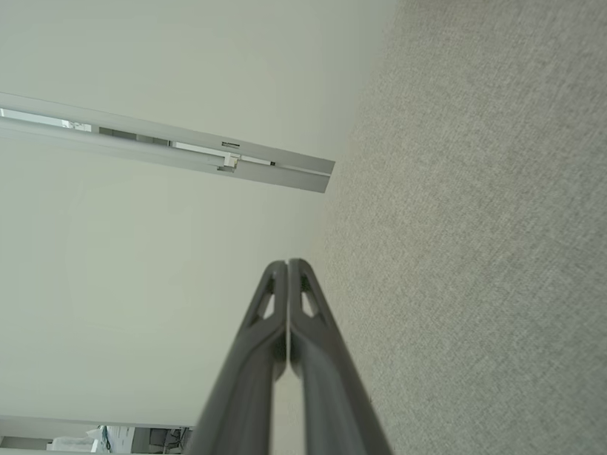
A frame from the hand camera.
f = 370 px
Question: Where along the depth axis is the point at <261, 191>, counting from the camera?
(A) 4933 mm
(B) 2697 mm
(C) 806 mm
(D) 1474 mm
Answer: (C)

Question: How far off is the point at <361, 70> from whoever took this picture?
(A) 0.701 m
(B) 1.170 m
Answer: (A)

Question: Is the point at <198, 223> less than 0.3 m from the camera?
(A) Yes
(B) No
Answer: (B)

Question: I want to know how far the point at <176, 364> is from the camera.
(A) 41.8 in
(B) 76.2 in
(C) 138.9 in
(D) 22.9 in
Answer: (A)

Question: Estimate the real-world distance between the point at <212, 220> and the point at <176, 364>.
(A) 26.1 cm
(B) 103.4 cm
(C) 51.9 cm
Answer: (C)

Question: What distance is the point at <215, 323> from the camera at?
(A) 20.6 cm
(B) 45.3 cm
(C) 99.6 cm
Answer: (C)

